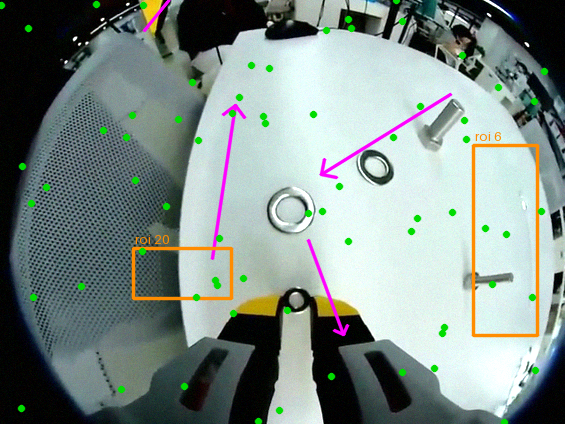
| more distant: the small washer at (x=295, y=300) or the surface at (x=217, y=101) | The surface at (x=217, y=101). |
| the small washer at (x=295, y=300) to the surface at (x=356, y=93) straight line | 227 mm. |
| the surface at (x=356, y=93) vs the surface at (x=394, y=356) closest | The surface at (x=394, y=356). |
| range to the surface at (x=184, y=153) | 167 mm. |
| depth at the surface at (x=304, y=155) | 152 mm. |
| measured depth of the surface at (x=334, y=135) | 158 mm. |
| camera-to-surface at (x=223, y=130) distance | 162 mm. |
